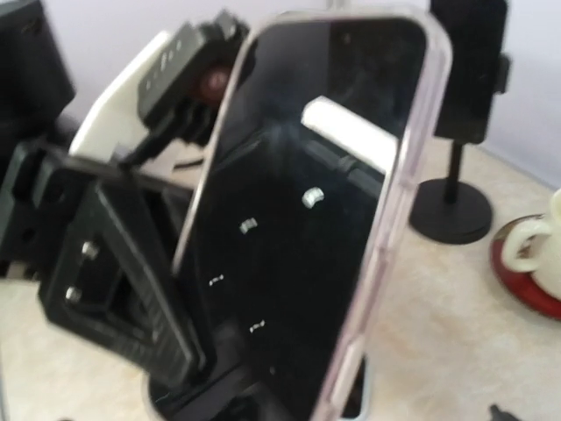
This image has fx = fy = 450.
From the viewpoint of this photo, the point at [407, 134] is 0.10 m away.
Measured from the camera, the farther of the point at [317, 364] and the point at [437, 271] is the point at [437, 271].
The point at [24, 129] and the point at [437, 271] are 0.42 m apart.
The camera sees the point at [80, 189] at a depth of 0.16 m.
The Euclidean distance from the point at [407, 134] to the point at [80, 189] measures 0.12 m.
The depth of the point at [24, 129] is 0.20 m.
